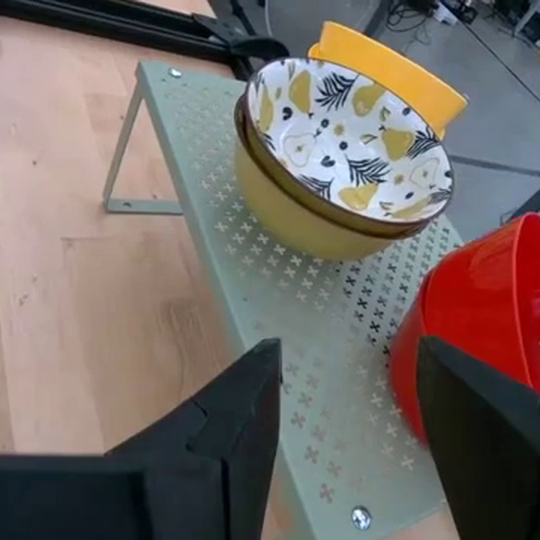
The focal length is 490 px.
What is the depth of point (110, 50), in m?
0.563
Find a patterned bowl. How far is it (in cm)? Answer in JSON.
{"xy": [350, 144], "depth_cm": 28.4}
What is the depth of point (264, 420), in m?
0.081
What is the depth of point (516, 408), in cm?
7.0
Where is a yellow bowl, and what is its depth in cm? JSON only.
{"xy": [344, 47], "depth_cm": 37.4}
